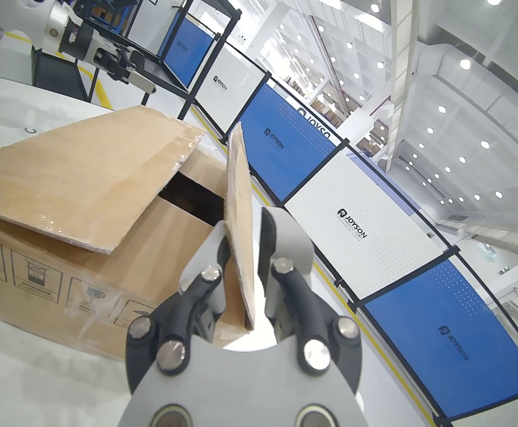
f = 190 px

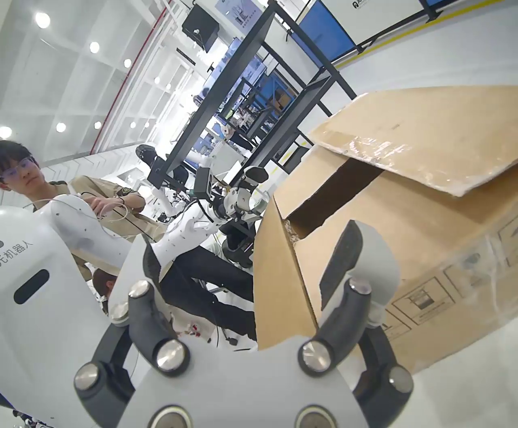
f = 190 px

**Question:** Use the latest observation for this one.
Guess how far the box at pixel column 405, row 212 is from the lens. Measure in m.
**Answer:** 0.16 metres

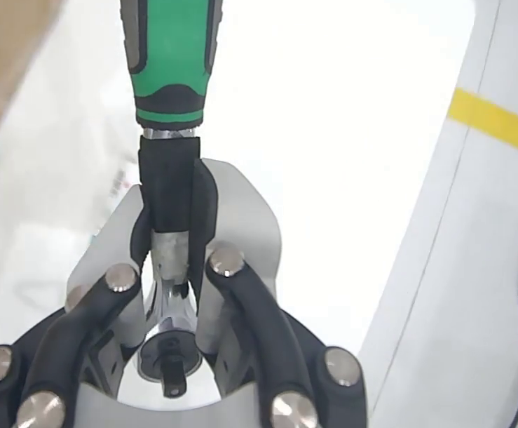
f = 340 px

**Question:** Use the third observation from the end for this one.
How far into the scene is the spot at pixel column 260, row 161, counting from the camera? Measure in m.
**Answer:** 2.82 metres

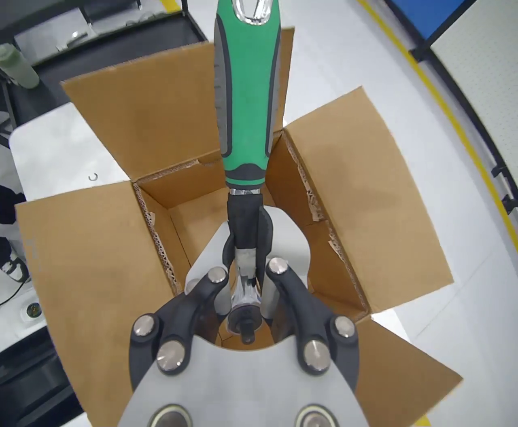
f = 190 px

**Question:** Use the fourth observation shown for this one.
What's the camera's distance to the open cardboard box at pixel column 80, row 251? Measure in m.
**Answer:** 0.21 metres

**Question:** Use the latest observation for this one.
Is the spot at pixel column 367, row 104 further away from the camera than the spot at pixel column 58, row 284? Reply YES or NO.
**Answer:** YES

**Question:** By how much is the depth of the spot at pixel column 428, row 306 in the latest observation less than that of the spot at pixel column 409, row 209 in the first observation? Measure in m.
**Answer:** 0.71 metres

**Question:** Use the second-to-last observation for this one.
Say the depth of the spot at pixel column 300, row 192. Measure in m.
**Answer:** 0.31 metres

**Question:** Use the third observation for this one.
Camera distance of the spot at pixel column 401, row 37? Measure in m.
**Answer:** 0.32 metres

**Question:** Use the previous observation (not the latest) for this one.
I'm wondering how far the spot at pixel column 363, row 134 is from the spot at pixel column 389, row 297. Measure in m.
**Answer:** 0.81 metres

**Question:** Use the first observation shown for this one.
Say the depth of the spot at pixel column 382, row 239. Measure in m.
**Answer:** 2.03 metres

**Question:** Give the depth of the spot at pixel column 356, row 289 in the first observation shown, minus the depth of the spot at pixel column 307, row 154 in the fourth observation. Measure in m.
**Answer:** 1.90 metres

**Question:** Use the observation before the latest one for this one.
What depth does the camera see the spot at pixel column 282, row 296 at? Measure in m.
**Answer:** 0.32 metres

